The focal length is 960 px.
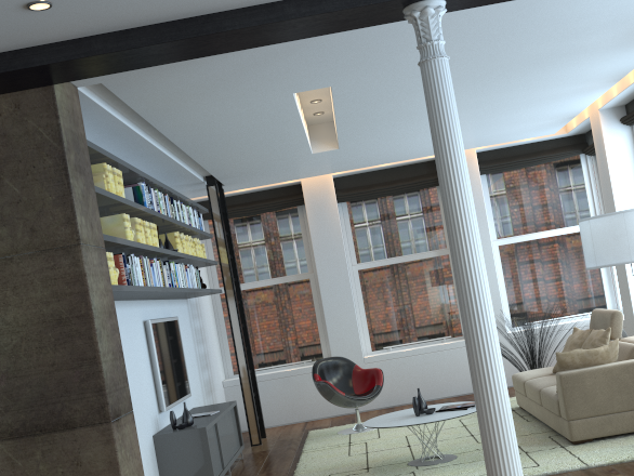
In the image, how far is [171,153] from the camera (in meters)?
8.94

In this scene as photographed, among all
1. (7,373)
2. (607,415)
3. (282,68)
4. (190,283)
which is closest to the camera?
(7,373)

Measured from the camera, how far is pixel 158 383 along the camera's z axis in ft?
27.1

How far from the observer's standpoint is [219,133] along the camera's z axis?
813 centimetres

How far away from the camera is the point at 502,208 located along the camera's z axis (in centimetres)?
1238

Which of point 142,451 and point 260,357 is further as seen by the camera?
point 260,357

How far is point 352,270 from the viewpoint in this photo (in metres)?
12.4

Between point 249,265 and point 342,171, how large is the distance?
1773mm

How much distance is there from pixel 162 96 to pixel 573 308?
24.3ft

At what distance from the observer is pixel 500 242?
1232 cm

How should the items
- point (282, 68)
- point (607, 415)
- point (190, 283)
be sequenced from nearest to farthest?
point (282, 68) → point (607, 415) → point (190, 283)

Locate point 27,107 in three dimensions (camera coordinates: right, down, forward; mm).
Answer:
(-1610, -722, 5407)

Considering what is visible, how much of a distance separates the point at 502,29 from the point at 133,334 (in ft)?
12.4

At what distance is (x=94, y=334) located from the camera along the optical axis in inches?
209

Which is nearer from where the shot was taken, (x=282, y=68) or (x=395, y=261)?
(x=282, y=68)

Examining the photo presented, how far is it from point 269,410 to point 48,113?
7.25 meters

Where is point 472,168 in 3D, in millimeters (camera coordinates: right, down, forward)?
(1940, -866, 12064)

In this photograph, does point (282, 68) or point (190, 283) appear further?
point (190, 283)

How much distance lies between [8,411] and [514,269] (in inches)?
323

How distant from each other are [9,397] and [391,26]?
3.07 meters

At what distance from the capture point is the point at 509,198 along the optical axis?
12387mm

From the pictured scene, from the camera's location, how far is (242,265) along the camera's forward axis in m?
12.5

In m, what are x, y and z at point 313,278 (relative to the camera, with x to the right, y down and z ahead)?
(-0.05, 0.53, 12.39)
